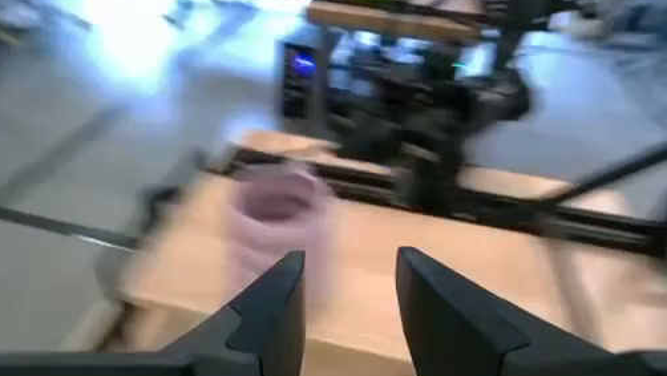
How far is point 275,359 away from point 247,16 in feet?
15.882

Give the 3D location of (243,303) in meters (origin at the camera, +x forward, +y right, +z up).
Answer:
(0.073, -0.016, -0.020)

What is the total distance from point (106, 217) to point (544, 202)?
5.750ft

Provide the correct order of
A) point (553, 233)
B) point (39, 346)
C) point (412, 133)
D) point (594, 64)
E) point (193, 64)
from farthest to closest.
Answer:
1. point (594, 64)
2. point (193, 64)
3. point (39, 346)
4. point (553, 233)
5. point (412, 133)

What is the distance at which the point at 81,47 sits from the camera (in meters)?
3.315

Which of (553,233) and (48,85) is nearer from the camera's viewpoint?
(553,233)

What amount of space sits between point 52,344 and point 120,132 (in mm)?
1419

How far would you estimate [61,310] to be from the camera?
1421mm

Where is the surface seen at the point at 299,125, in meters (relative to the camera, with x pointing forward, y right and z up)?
(2.717, -0.219, 0.393)

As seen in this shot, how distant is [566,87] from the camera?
11.742ft

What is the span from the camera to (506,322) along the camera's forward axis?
68 mm

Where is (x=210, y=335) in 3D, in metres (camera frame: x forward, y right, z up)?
(0.062, -0.018, -0.022)

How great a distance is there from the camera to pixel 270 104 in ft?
9.439

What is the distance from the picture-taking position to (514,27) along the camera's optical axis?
0.730 meters

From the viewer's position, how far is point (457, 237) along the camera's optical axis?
0.488m

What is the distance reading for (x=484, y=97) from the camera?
67.0cm

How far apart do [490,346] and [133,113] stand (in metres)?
2.883

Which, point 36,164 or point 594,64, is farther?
point 594,64

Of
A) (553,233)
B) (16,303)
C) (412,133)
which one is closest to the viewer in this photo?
(412,133)

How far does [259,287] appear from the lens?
0.263ft

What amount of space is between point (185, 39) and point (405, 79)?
12.013 ft

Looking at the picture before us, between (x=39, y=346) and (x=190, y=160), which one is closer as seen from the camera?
(x=39, y=346)

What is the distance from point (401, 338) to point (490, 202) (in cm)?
46.3
